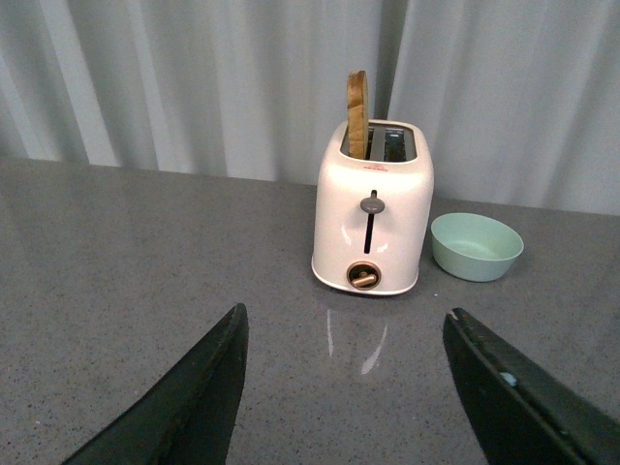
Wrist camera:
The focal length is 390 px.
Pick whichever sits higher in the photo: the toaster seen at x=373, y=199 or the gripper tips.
the toaster seen at x=373, y=199

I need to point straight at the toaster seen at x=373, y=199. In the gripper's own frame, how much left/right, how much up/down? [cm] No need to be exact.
right by 5 cm / down by 9 cm

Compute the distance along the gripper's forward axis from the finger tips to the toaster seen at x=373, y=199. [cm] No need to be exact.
approx. 27 cm

